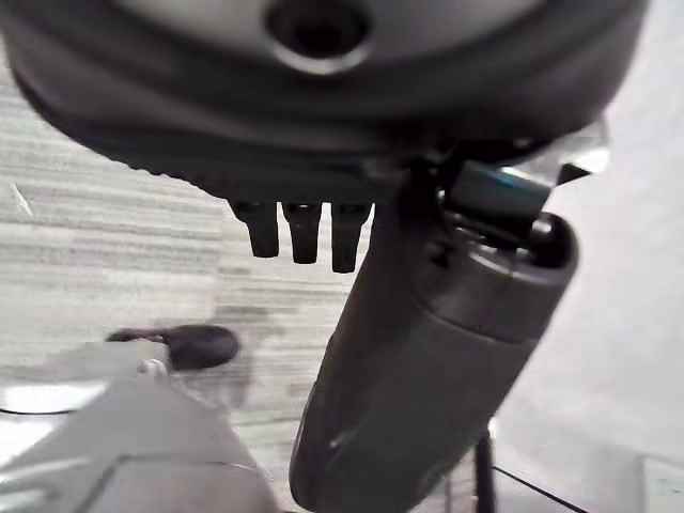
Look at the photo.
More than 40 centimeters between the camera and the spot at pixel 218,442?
No.
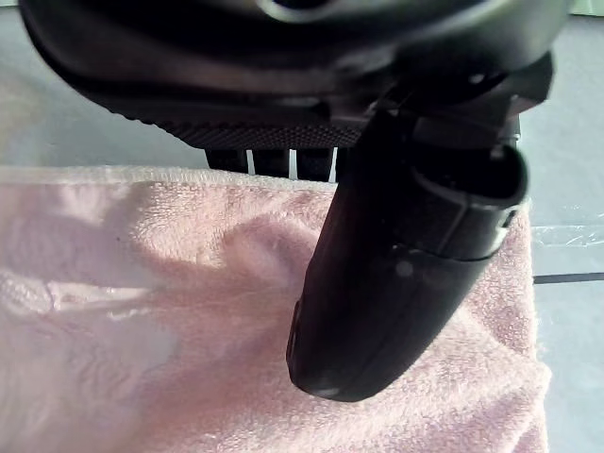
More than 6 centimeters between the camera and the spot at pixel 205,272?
Yes.
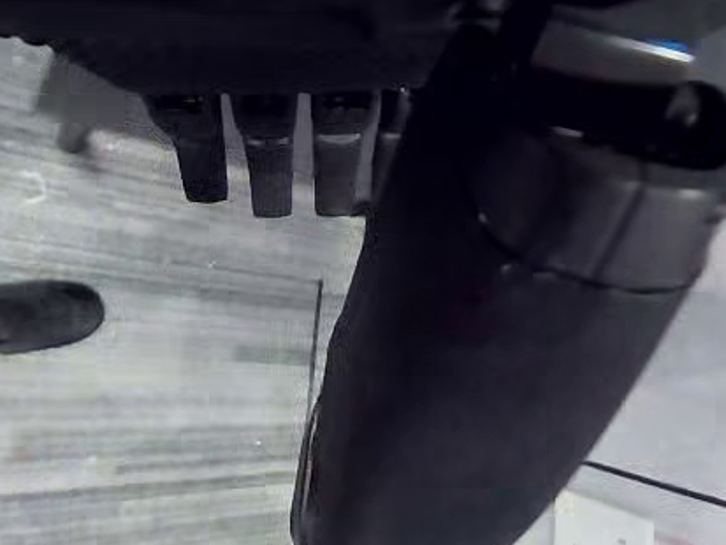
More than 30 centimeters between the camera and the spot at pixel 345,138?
No.
